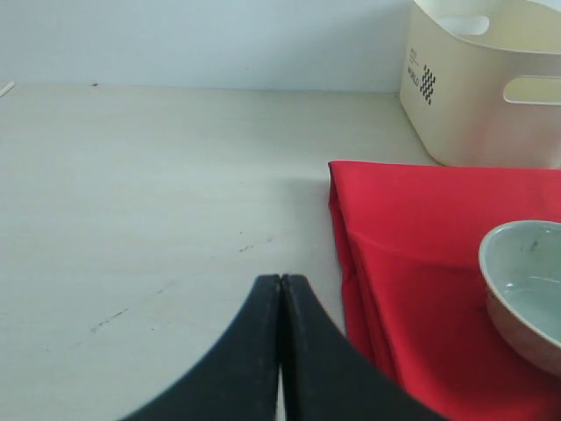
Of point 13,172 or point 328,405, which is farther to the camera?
point 13,172

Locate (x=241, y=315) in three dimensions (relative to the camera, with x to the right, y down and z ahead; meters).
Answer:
(-0.008, 0.026, 0.092)

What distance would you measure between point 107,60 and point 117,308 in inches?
16.92

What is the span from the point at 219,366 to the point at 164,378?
222 millimetres

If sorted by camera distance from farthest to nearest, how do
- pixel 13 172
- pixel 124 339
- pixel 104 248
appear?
pixel 13 172 > pixel 104 248 > pixel 124 339

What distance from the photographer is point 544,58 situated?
0.385 m

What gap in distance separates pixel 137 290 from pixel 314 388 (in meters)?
0.285

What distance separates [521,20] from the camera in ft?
1.877

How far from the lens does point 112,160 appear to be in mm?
474

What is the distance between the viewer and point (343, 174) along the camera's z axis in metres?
0.400

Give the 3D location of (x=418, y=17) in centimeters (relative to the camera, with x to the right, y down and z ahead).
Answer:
(17.0, -21.1, 53.0)

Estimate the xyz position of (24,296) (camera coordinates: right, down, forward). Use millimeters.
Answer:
(-185, 77, 319)

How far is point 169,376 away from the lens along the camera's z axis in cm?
27.0

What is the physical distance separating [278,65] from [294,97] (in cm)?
5.2

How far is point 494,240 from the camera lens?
0.294 meters

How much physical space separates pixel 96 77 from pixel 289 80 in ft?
0.925

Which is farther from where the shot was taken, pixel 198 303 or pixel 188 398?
pixel 198 303

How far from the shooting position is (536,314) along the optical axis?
0.298 m

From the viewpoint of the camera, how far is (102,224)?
386 millimetres

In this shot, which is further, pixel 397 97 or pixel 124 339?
pixel 397 97

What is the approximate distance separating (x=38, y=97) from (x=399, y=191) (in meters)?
0.503

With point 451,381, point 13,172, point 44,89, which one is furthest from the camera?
point 44,89

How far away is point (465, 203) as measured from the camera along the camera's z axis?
0.378 m
